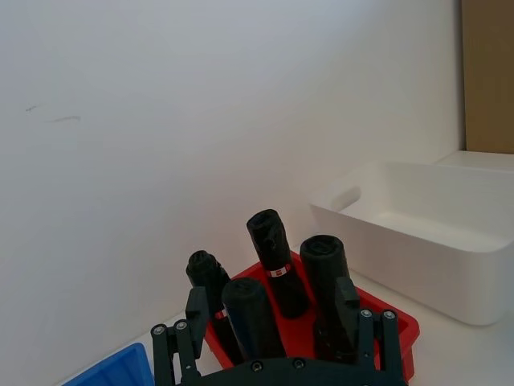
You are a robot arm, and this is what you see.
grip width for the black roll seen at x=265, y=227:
3.8 cm
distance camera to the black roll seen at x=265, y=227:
39.2 cm
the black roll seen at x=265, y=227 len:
15.6 cm
